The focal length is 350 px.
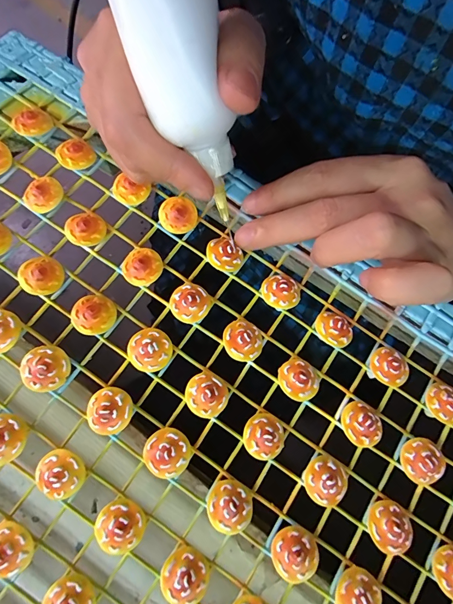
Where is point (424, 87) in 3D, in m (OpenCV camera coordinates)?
(0.094, -0.102, 0.164)

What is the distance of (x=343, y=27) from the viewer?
165 mm

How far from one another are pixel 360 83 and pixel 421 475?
193 mm

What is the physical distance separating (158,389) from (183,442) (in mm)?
27

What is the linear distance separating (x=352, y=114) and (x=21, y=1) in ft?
5.96

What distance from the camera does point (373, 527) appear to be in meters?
0.15

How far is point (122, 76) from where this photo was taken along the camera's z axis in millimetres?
126

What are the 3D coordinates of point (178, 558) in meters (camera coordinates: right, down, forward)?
(-0.020, 0.105, 0.141)

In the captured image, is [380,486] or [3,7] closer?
[380,486]

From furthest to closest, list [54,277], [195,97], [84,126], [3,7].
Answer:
[3,7] > [84,126] > [54,277] > [195,97]

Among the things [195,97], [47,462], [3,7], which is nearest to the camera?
[195,97]

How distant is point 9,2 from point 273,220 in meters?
1.85

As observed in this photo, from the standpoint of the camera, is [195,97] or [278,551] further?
[278,551]

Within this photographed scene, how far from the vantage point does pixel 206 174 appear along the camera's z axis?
0.465 feet

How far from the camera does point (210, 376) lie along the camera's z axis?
16.3 cm

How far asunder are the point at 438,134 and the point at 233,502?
0.669ft

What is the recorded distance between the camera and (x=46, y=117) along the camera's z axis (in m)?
0.19

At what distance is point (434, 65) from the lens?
6.12 inches

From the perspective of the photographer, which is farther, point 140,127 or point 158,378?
point 158,378

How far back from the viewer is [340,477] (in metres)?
0.15

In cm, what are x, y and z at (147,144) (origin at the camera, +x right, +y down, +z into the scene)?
(-3.0, -6.0, 13.1)

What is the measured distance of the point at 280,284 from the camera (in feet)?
0.57

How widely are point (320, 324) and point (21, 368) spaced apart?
0.14 meters
